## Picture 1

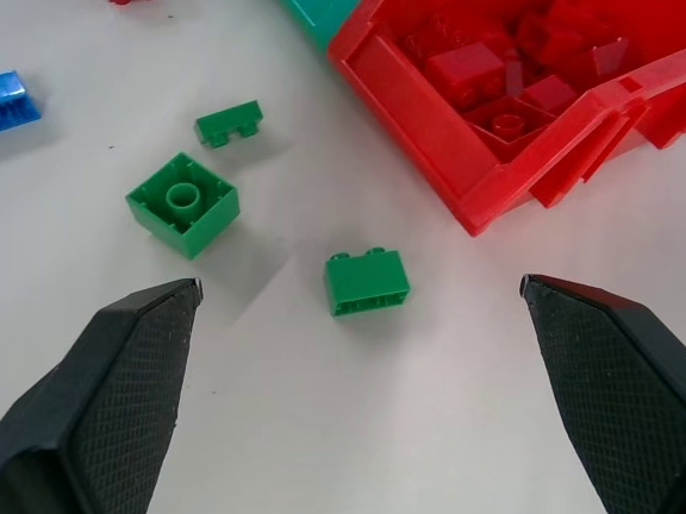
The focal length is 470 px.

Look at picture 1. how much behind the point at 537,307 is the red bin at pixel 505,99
Approximately 120 millimeters.

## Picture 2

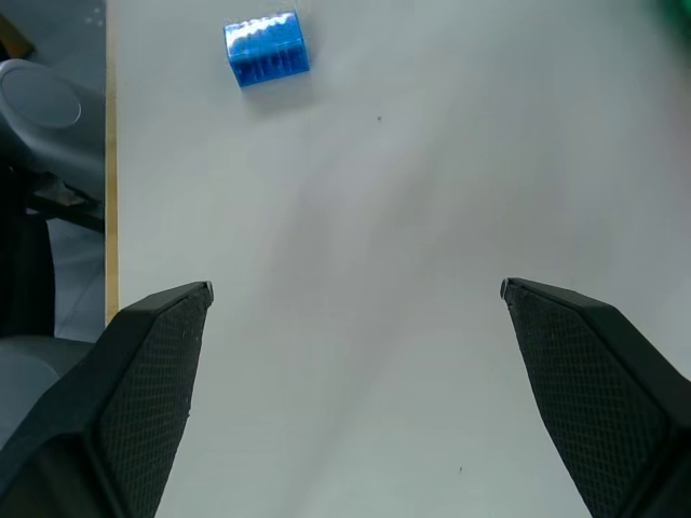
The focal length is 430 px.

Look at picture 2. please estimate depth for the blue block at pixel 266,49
Approximately 174 millimeters.

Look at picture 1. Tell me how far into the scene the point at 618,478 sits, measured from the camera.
Approximately 71 millimeters.

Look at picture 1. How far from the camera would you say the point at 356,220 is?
Approximately 222 millimeters.

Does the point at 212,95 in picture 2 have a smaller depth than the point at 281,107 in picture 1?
Yes.

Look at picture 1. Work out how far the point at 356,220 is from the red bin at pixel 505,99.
Approximately 90 millimeters.

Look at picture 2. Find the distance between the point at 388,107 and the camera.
Approximately 178 millimeters.

